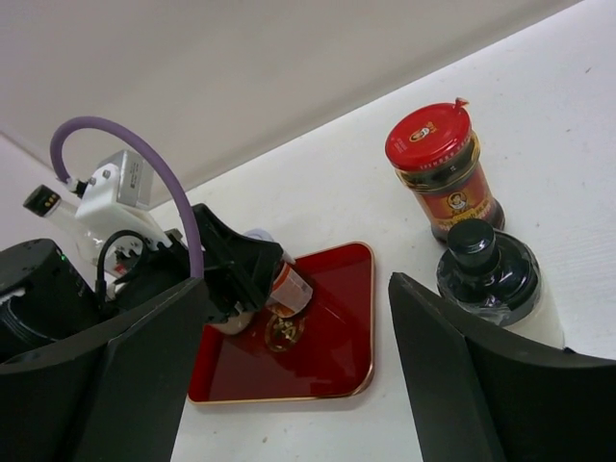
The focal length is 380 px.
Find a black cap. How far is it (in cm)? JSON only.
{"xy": [43, 199], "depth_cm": 40.7}
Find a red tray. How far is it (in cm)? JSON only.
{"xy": [311, 355], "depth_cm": 39.1}
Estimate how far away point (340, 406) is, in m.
0.344
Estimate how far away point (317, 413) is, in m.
0.352
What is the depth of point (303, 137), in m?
0.666
